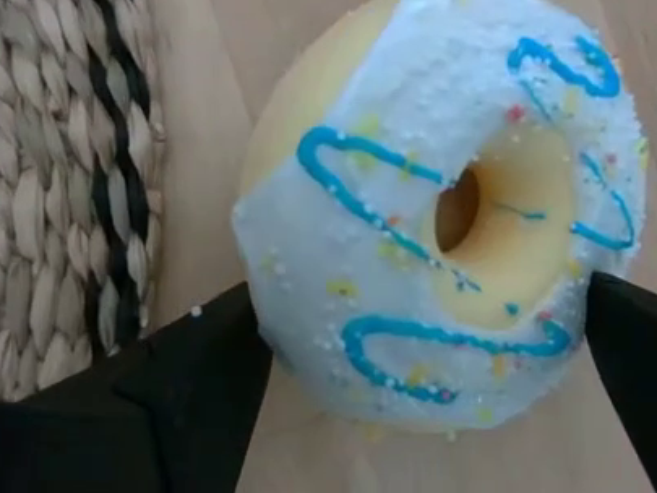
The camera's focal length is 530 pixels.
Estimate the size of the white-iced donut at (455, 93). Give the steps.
Real span ≈ 7.6 cm
Opposite edges: (319, 398), (553, 5)
Span in pixels = √((553 − 319)² + (398 − 5)²) = 457 px
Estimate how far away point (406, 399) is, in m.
0.083
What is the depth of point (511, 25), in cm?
8.4
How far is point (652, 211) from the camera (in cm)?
12.7
